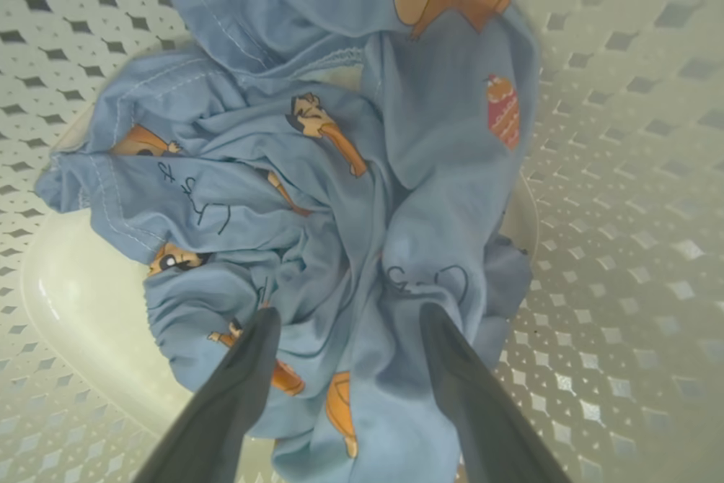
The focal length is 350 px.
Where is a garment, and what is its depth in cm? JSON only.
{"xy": [329, 186], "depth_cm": 13.3}
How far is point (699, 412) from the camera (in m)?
0.093
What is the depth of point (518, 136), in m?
0.107
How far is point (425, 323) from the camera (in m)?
0.089
